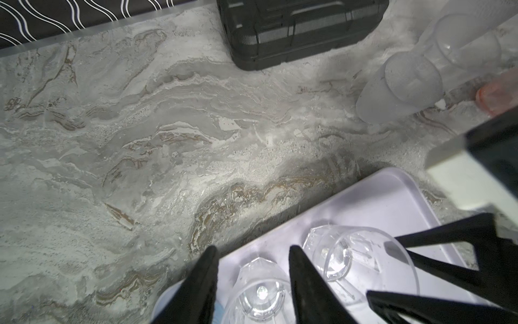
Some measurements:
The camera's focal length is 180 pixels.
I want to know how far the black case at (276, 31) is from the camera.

24.2 cm

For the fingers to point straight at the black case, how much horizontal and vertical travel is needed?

2.8 cm to the right; 11.3 cm up

